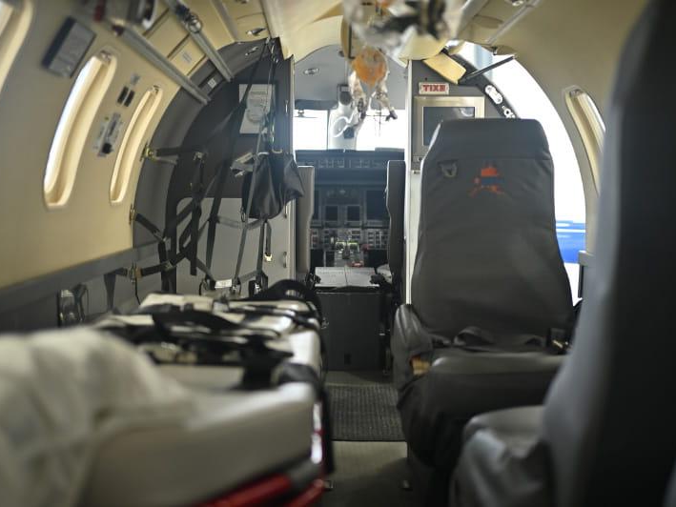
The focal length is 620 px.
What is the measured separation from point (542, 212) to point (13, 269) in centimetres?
293

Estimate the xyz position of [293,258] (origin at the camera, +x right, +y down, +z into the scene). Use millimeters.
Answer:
(-494, 58, 6786)

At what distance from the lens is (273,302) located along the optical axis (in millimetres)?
2851

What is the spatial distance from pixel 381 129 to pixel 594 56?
602 cm

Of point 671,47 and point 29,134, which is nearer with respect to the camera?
point 671,47

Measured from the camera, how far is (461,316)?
3466mm

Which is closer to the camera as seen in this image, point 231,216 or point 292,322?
point 292,322

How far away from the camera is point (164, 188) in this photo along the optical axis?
6.86 meters

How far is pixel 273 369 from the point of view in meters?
1.61

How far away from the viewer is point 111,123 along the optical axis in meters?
4.64

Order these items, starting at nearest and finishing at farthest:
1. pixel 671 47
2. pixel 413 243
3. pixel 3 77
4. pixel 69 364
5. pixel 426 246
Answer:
pixel 69 364
pixel 671 47
pixel 3 77
pixel 426 246
pixel 413 243

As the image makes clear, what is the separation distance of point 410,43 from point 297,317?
3712 millimetres

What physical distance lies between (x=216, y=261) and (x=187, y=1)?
11.2ft

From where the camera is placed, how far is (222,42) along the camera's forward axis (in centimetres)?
538

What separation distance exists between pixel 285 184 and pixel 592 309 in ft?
13.2

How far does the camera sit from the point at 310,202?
21.5ft

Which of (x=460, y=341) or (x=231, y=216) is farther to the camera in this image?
(x=231, y=216)

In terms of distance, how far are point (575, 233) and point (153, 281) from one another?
5.09 m

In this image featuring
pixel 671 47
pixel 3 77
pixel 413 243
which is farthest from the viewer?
pixel 413 243

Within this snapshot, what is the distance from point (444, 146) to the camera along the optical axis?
3.48 metres

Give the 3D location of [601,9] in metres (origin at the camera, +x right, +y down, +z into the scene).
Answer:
(1.50, -1.40, 3.54)

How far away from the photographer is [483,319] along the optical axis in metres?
3.47

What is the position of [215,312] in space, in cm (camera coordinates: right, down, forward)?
(-51, 24, 257)
